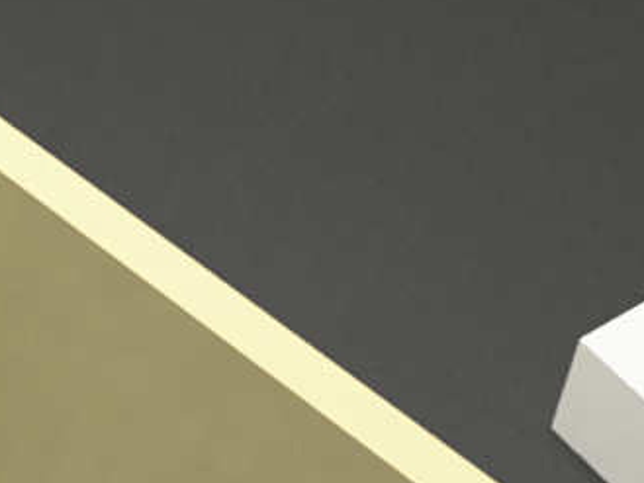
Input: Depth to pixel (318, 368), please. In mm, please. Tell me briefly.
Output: Looks like 248 mm.
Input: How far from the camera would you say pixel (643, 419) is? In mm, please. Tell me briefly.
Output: 436 mm, roughly.
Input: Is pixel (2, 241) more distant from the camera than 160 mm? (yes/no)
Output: yes
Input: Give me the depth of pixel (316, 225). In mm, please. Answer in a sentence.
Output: I'd estimate 506 mm.
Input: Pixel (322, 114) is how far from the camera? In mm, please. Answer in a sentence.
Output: I'd say 536 mm.
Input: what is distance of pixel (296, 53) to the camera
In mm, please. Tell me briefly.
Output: Estimated at 553 mm.
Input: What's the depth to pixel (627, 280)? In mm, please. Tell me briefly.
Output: Depth: 506 mm.
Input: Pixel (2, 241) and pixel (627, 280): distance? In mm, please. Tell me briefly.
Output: Approximately 262 mm.
